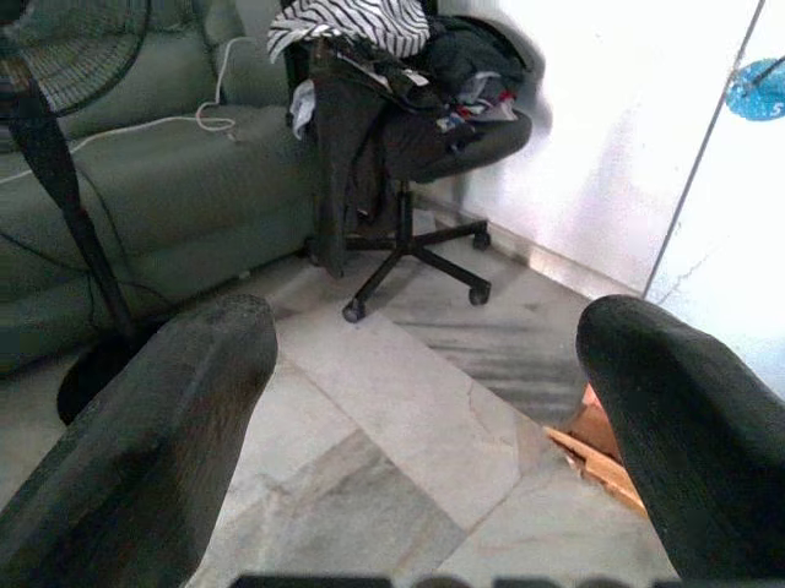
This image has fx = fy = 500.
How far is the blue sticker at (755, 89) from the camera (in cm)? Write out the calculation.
Actual size ≈ 6.4 cm
Edge pixels: (755, 61), (755, 120)
Size in the image = 120 - 61 = 59 px
Depth = focal length · actual size / size in the image = 500 · 6.4 / 59 = 54.2 cm
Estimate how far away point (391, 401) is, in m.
1.07
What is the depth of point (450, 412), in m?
1.05
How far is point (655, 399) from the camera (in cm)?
7.7
